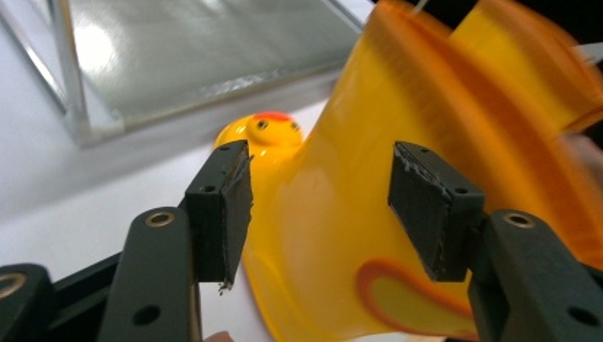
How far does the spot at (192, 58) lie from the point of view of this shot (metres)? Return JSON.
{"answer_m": 0.344}
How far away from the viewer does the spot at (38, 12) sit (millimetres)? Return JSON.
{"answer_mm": 299}
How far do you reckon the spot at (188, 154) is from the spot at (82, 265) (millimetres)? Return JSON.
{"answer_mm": 114}
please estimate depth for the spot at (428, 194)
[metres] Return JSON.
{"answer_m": 0.084}
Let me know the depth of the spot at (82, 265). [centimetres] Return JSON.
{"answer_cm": 19.8}
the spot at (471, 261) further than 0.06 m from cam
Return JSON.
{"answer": true}
